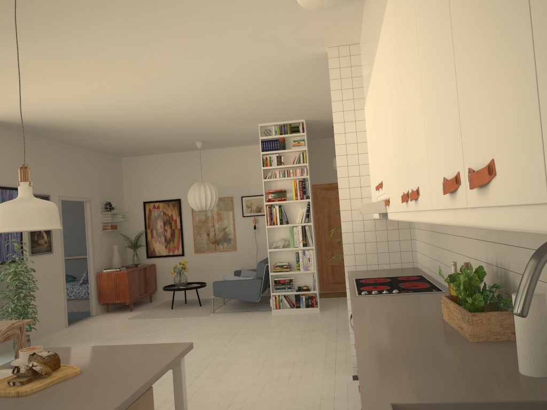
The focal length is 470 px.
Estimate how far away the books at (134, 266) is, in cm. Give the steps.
Edge pixels: (122, 267), (144, 264)
Real size ≈ 42.6 cm
Size in pixels = √((144 - 122)² + (267 - 264)²) = 22 px
Distance from the camera = focal length · real size / size in pixels = 470 · 42.6 / 22 = 910.1 cm
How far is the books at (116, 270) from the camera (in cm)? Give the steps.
Edge pixels: (103, 270), (125, 269)
Real size ≈ 39.4 cm
Size in pixels = √((125 - 103)² + (270 - 269)²) = 22 px
Distance from the camera = focal length · real size / size in pixels = 470 · 39.4 / 22 = 841.7 cm
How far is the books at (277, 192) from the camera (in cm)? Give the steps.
Edge pixels: (265, 192), (286, 191)
Real size ≈ 31.6 cm
Size in pixels = √((286 - 265)² + (192 - 191)²) = 21 px
Distance from the camera = focal length · real size / size in pixels = 470 · 31.6 / 21 = 707.2 cm
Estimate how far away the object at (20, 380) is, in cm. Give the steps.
Edge pixels: (7, 381), (33, 380)
Real size ≈ 9.7 cm
Size in pixels = √((33 - 7)² + (381 - 380)²) = 26 px
Distance from the camera = focal length · real size / size in pixels = 470 · 9.7 / 26 = 175.3 cm
